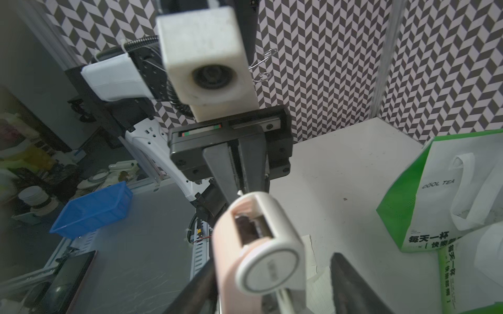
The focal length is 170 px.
**Question:** The green-and-white bag at 424,195, left or right of the fingertips, and how much?
**Answer:** Estimate: 295 mm right.

**Question:** Would the gripper still be short of the green-and-white bag at 424,195 after advancing 400 mm in the direction it points? Write 1 for yes and 0 for no.
**Answer:** 0

